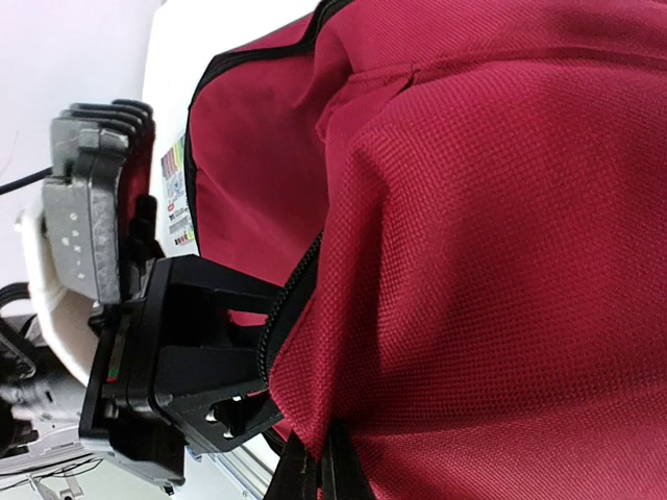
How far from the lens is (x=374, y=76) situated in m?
0.120

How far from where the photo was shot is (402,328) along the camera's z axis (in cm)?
10.1

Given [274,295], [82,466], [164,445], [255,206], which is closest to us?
[164,445]

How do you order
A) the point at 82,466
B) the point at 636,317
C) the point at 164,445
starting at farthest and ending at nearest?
1. the point at 82,466
2. the point at 164,445
3. the point at 636,317

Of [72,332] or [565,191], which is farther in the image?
[72,332]

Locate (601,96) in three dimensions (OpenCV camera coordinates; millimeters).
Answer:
(78, -44, 74)

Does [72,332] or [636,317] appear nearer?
[636,317]

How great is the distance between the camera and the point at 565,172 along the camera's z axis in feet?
0.272

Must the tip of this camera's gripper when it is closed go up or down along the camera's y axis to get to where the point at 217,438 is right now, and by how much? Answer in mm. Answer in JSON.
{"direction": "down", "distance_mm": 26}

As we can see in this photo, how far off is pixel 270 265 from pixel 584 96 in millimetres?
200

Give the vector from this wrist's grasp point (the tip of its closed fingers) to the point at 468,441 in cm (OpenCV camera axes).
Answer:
(4.1, 0.7, 0.0)

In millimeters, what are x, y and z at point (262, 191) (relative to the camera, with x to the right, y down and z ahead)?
(-40, -37, 218)

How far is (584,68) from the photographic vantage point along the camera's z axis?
0.254 feet

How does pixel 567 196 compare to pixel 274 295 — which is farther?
pixel 274 295

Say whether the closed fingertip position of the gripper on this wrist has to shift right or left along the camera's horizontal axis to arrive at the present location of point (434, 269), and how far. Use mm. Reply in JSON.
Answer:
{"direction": "right", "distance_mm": 28}

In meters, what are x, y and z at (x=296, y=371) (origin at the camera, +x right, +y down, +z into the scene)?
(-0.007, 0.029, 0.083)

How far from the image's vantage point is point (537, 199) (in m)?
0.087

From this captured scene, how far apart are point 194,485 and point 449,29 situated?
0.846 meters

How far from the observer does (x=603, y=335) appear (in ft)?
0.260

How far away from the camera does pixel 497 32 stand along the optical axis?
3.57 inches

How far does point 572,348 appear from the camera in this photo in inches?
3.34

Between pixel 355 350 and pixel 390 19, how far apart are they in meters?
0.119

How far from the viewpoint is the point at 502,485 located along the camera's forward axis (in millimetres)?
90

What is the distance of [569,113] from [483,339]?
0.233 feet

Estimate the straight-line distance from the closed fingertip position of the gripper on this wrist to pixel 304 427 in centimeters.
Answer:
2.2

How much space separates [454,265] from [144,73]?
764 mm

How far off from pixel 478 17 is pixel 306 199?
0.132 meters
